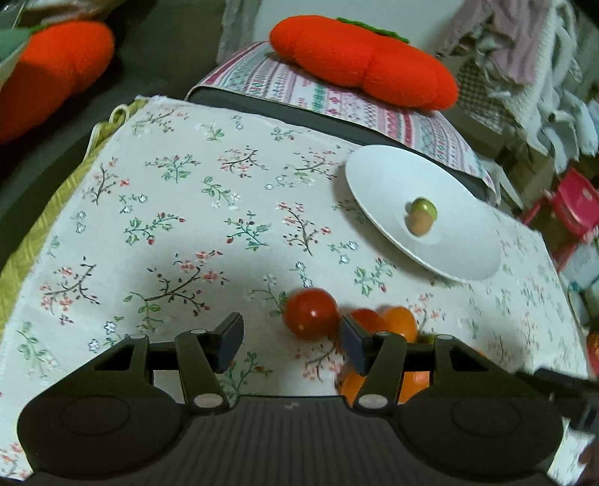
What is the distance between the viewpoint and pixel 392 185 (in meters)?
0.321

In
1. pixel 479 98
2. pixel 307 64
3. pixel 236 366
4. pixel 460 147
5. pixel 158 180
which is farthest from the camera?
pixel 479 98

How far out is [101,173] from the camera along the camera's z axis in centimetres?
22.1

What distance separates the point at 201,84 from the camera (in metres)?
0.327

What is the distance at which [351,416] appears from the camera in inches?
2.16

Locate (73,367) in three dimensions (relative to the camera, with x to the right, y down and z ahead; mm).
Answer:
(-143, 74, 132)

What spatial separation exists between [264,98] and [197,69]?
0.207 m

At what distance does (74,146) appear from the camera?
221 millimetres

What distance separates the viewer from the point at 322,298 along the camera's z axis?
7.30 inches

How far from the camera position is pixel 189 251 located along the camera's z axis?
0.213 metres

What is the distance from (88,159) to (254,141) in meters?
0.198

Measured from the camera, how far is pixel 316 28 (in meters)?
0.329

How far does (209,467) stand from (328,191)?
0.288 meters

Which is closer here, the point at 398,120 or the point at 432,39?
the point at 398,120

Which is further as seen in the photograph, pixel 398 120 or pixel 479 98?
pixel 479 98

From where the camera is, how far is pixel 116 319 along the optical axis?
16.1cm

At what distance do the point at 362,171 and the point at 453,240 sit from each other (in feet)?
0.454

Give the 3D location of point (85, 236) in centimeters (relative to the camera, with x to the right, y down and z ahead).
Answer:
(-17.1, -1.6, 18.7)

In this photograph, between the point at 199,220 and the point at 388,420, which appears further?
the point at 199,220

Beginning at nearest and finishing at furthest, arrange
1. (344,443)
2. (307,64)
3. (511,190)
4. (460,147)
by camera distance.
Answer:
(344,443) → (307,64) → (460,147) → (511,190)

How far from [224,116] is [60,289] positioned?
268 millimetres

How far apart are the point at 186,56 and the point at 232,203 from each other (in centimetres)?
35.1

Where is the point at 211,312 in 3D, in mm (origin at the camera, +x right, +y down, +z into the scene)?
(-56, 40, 188)
